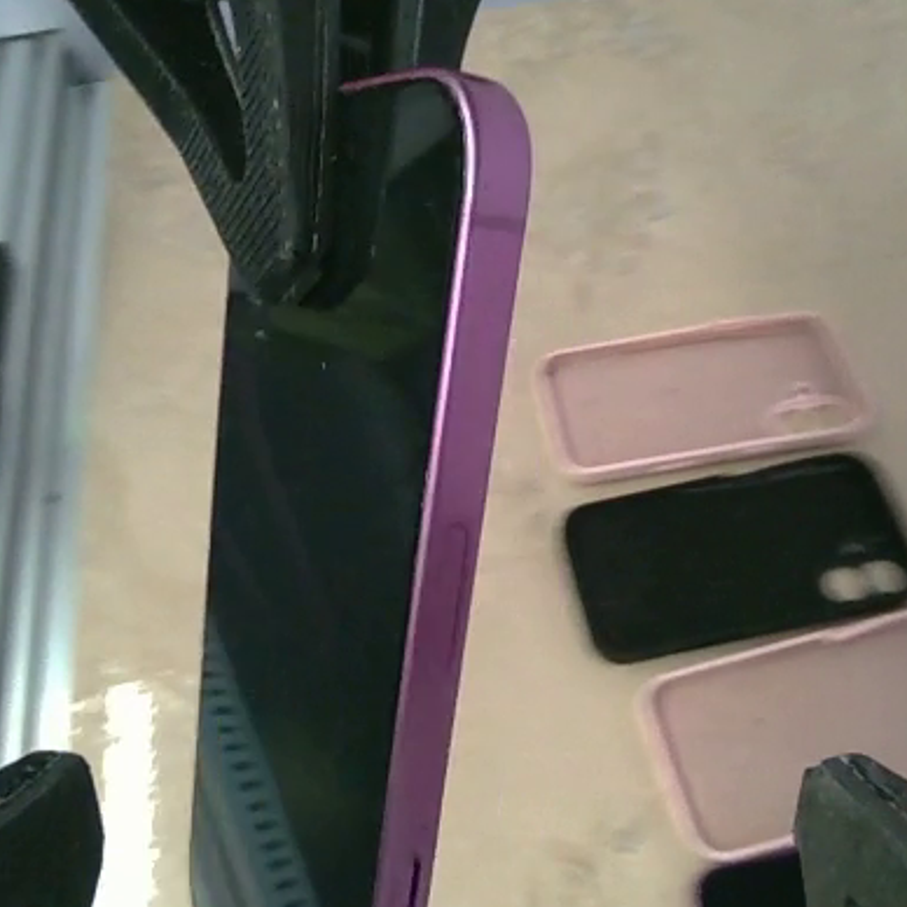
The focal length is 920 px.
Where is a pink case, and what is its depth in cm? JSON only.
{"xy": [751, 386], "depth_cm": 45.9}
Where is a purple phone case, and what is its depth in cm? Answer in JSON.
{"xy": [496, 136], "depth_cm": 8.8}
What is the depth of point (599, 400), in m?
0.46
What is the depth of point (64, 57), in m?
0.64
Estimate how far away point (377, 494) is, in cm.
10.5
